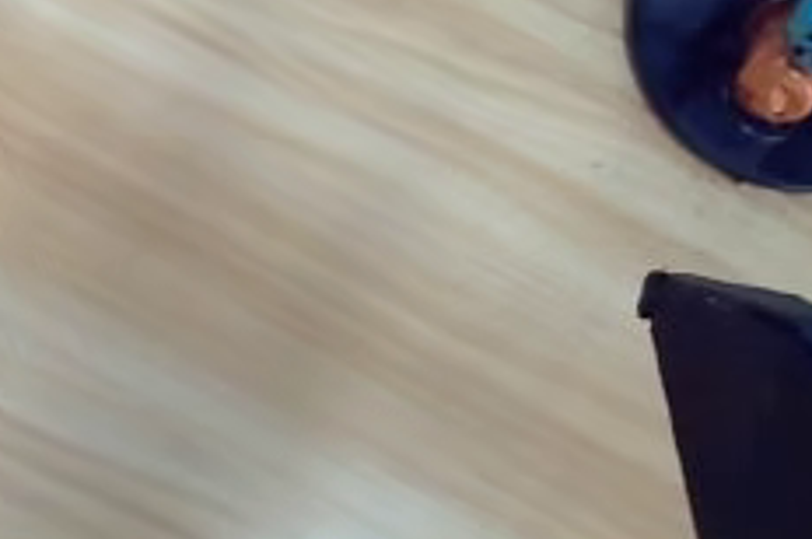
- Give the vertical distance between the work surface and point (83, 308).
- 0.000 m
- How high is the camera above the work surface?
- 0.323 m
